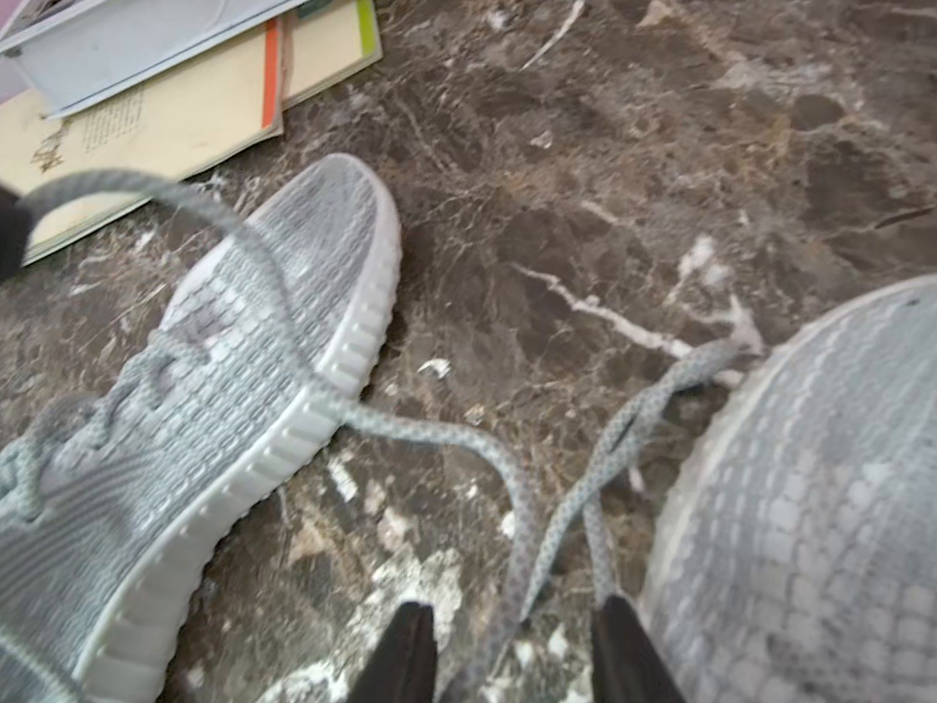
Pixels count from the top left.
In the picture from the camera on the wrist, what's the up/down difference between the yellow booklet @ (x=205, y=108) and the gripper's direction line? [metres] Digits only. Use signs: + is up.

0.043

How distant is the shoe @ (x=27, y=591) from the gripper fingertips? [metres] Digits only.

0.146

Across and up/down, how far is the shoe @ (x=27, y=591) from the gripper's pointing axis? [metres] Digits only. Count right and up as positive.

-0.132, -0.045

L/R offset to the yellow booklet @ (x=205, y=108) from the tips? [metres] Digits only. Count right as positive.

-0.171

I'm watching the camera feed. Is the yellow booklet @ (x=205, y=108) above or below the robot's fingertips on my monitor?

above

